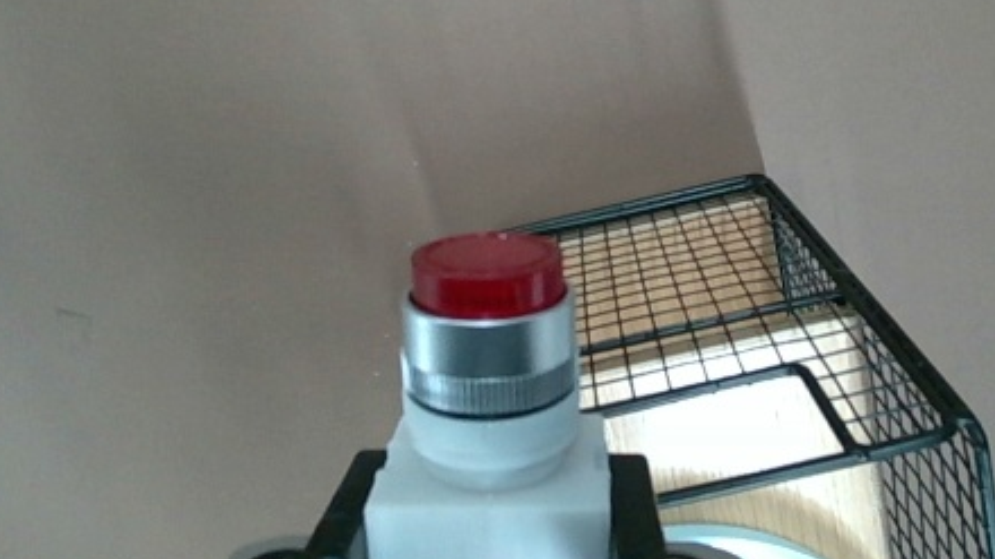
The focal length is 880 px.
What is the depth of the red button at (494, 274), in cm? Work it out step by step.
True span: about 2.2 cm
Opposite edges: (414, 274), (561, 274)
Span in pixels = 561 - 414 = 147 px
Distance = focal length * true span / span in pixels = 880 * 2.2 / 147 = 13.2 cm
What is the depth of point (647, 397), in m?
0.286
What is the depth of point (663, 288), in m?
0.377
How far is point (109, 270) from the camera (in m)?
0.484
